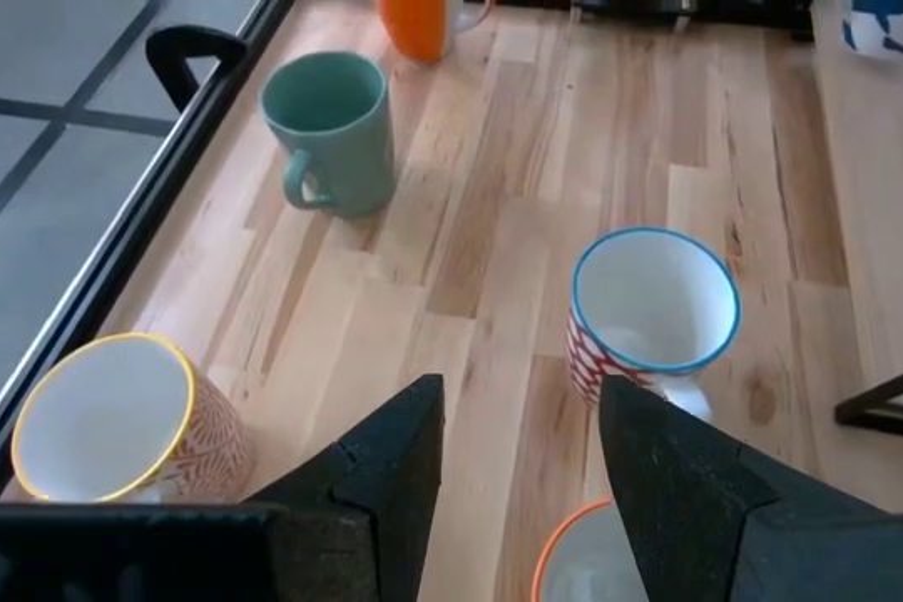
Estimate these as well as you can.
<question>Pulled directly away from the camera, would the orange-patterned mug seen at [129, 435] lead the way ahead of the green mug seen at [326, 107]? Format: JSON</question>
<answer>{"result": "no"}</answer>
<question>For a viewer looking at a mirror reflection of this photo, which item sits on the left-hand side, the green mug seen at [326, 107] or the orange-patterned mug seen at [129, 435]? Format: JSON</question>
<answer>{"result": "the green mug"}</answer>
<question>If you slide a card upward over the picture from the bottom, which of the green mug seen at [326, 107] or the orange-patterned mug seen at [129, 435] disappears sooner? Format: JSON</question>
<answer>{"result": "the orange-patterned mug"}</answer>
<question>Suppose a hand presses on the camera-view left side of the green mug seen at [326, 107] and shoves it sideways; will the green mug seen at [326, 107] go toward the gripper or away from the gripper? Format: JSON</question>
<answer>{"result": "toward the gripper"}</answer>
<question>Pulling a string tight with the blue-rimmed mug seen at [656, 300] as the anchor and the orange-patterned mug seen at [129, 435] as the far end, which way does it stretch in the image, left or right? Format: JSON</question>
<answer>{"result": "left"}</answer>
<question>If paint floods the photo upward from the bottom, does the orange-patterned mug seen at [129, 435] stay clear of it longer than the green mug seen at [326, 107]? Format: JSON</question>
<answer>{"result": "no"}</answer>
